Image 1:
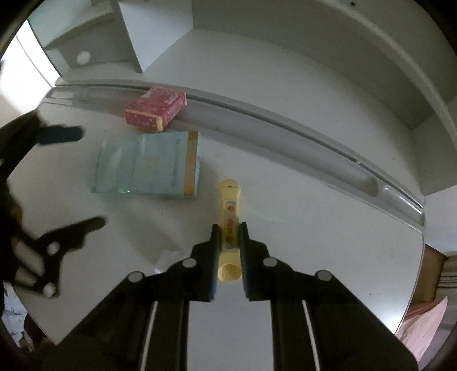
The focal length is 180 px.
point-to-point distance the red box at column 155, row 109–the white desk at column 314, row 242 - 17.7 cm
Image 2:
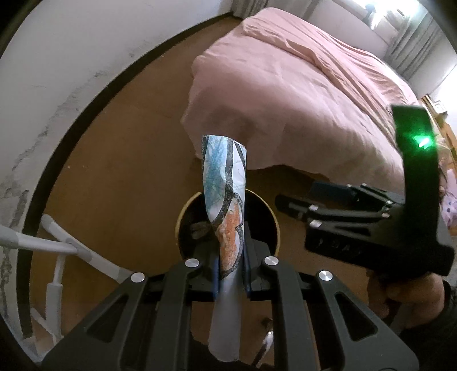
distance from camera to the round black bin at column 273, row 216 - 41.8 cm
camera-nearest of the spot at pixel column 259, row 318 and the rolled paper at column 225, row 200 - The rolled paper at column 225, row 200
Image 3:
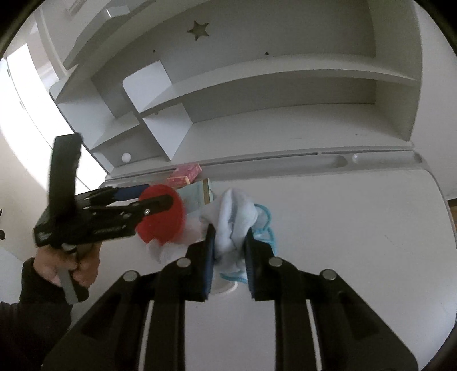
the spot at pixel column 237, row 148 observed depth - 30.1 cm
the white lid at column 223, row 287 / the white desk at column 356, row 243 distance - 14.9 cm
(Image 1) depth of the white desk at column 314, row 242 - 13.2 cm
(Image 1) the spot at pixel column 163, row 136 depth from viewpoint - 13.3 cm
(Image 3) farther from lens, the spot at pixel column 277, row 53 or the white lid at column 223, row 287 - The spot at pixel column 277, row 53
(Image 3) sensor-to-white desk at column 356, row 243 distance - 14.2 cm
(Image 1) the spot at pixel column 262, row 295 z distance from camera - 6.5 cm
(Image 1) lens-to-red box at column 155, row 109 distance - 13.0 cm
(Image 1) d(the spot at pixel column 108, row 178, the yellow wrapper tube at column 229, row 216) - 11.2 cm
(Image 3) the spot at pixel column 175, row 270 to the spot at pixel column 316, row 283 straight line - 6.7 cm
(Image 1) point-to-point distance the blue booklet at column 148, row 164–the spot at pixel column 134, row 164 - 1.4 cm
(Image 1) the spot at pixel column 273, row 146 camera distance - 15.1 cm
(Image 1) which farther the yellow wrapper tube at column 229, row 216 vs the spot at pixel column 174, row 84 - The spot at pixel column 174, row 84
